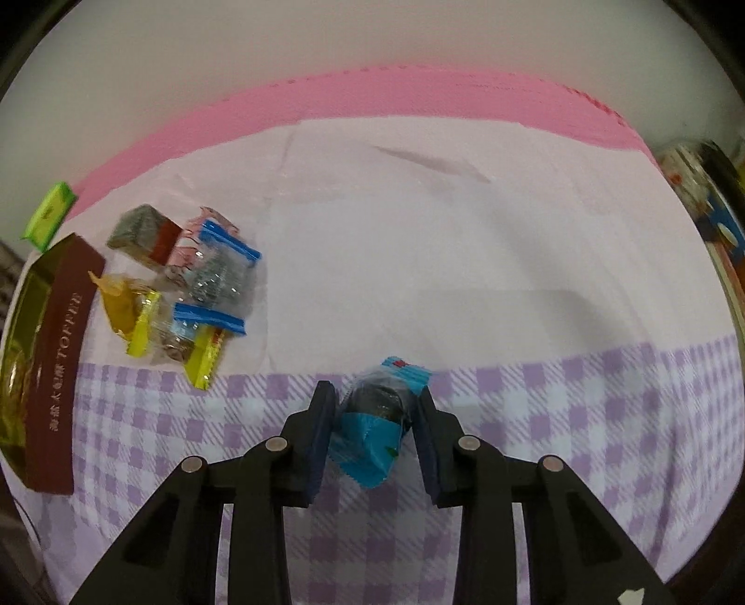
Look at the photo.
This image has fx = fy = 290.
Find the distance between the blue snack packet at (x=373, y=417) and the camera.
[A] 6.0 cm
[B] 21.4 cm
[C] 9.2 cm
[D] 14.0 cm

[C] 9.2 cm

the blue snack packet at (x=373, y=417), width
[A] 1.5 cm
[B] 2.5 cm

[B] 2.5 cm

